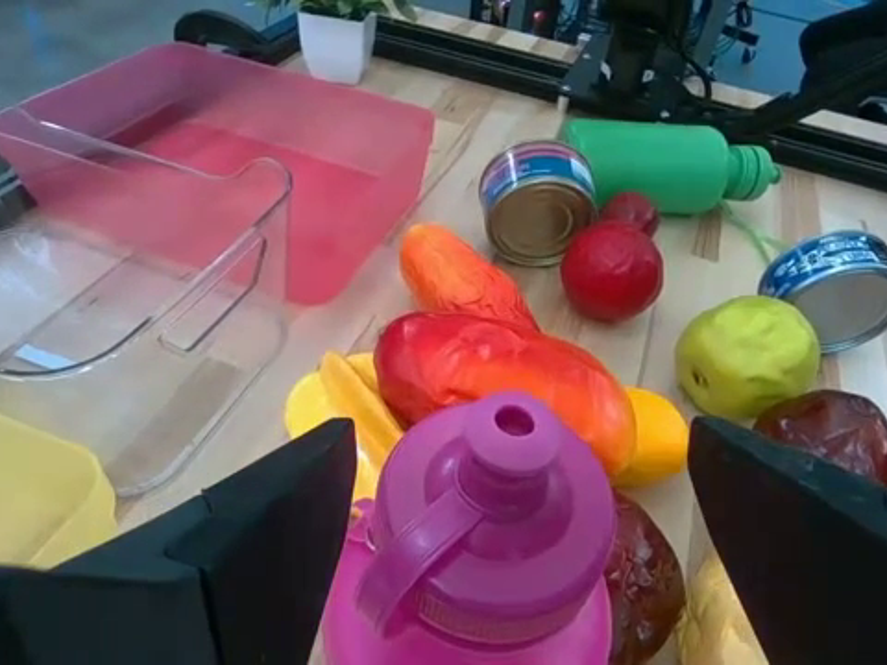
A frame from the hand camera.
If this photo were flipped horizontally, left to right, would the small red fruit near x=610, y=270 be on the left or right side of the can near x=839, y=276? right
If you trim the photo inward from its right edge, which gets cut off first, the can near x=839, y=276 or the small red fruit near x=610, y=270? the can
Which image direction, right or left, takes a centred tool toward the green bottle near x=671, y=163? right
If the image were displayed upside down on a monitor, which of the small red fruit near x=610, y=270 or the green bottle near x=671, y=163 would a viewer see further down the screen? the green bottle
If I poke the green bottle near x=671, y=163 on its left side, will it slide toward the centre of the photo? no
